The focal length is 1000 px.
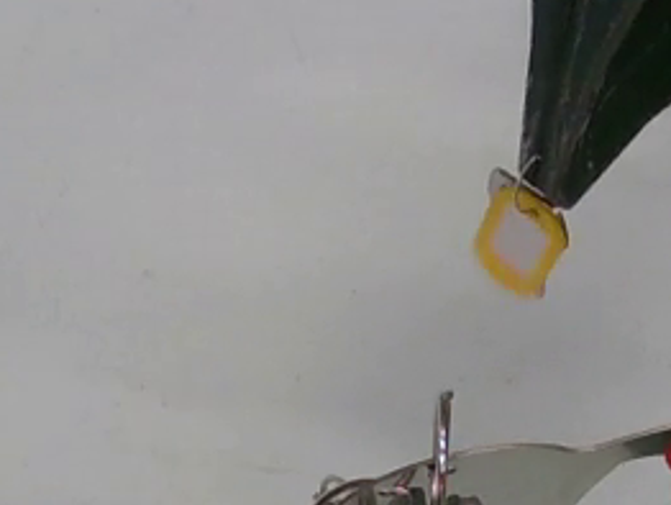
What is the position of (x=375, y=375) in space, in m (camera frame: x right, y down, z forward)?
(0.018, 0.056, 0.450)

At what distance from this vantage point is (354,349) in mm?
461

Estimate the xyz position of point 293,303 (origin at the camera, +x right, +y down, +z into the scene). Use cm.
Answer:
(-2.0, 2.5, 48.4)

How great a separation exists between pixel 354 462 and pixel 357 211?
139 millimetres

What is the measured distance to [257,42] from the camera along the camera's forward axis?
0.599m

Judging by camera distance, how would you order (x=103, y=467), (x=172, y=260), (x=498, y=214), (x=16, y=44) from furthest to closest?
(x=16, y=44)
(x=172, y=260)
(x=103, y=467)
(x=498, y=214)

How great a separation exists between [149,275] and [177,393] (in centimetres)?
7.2

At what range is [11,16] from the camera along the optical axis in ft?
2.145

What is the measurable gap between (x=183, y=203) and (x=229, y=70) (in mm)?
95

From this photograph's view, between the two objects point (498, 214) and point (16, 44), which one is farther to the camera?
point (16, 44)

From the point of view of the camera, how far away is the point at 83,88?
0.602 meters

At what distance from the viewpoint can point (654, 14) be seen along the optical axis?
0.203 meters

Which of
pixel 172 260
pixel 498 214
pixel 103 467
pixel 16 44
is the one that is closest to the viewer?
pixel 498 214

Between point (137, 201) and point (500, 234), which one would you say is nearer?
point (500, 234)

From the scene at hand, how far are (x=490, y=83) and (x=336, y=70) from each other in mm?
86

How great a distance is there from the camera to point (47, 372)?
48.7 centimetres

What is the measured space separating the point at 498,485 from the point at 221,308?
1.108 feet

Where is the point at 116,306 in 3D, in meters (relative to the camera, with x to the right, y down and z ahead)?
(-0.106, 0.028, 0.503)

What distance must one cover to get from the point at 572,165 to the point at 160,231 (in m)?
0.331

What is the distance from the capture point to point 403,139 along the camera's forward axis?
533mm

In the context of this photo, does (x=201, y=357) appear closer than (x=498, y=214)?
No

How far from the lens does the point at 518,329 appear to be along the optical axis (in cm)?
45.0

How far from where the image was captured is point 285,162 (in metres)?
0.539
